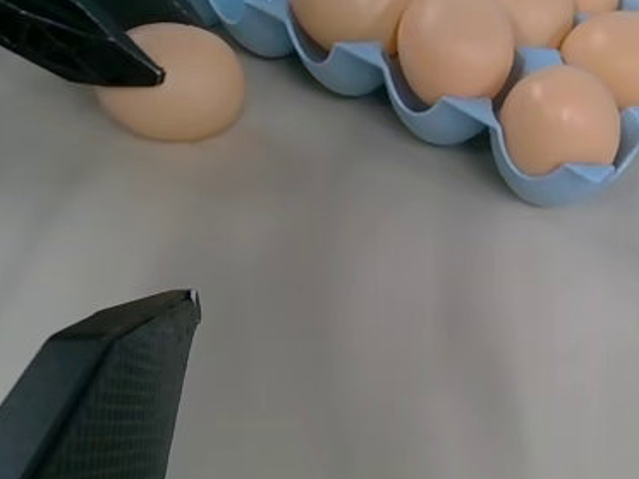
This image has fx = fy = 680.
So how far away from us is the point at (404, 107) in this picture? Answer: The point at (404, 107) is at a depth of 24.2 cm.
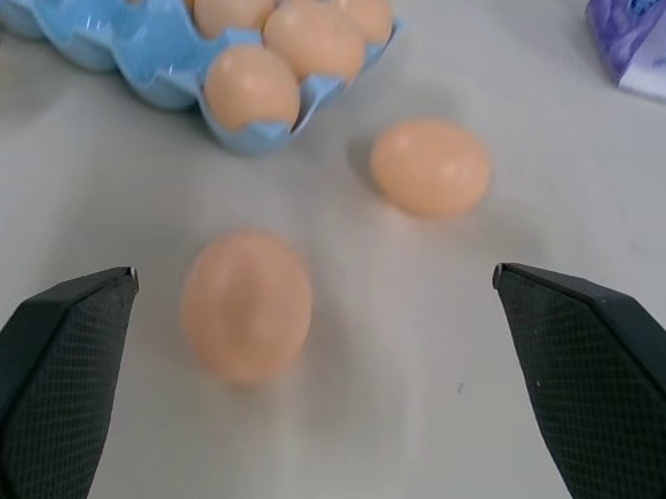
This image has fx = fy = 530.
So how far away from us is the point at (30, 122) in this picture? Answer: The point at (30, 122) is at a depth of 22.8 cm.
